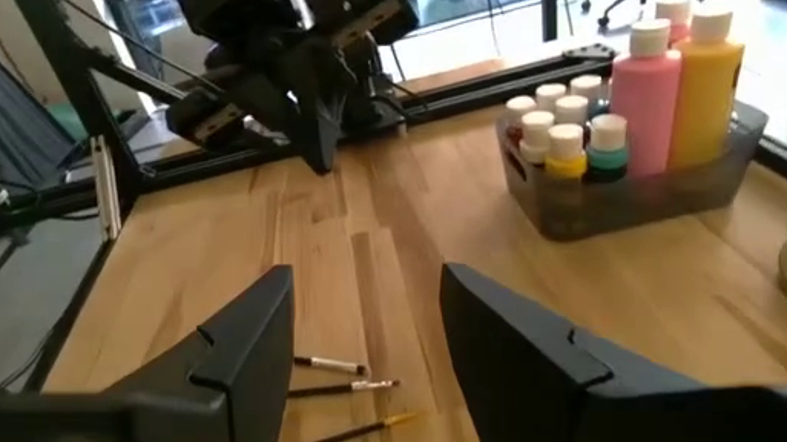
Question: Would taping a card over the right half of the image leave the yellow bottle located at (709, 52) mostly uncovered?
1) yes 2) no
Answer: 2

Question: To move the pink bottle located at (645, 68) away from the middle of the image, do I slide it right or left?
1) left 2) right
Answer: 2

